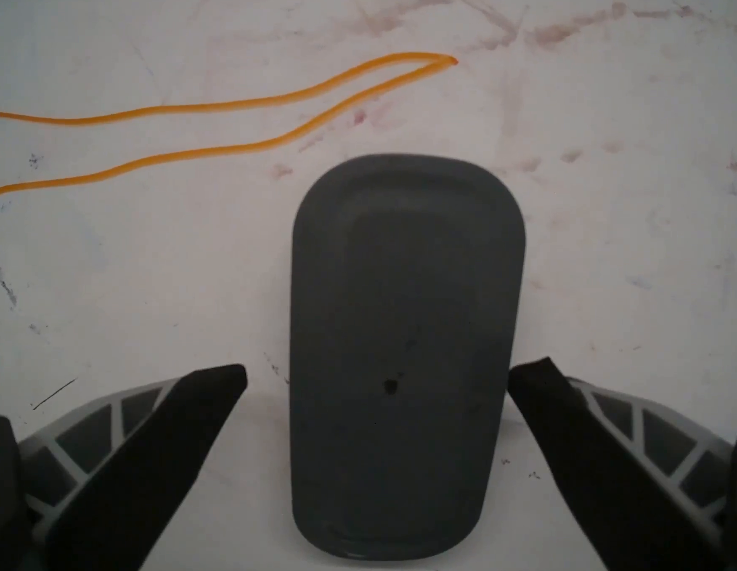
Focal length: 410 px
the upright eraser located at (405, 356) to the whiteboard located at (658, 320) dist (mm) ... 94
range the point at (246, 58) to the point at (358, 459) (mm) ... 116
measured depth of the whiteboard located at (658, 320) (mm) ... 130
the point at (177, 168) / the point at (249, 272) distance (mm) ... 37
